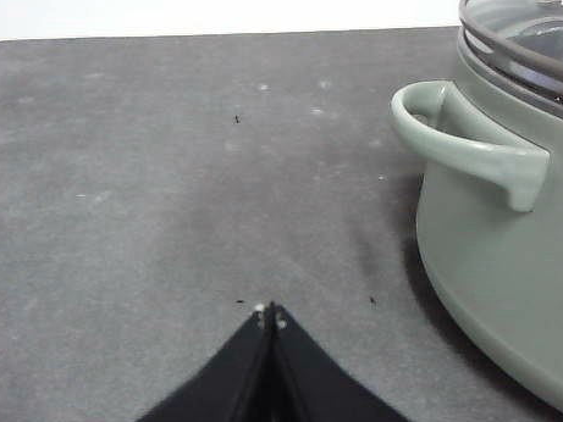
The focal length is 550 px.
What's the distance from my viewpoint to pixel column 81, row 157 in mm? No need to be exact.
444 millimeters
Distance from pixel column 236, row 312 to pixel column 40, row 328 in mm? No need to be exact.
101 millimeters
What's the distance from my viewpoint to pixel column 171, row 201 in mm? No need to be exact.
387 millimeters
So how far is pixel column 264, row 132 from pixel column 330, row 40 in mm? No need to be exact.
275 millimeters
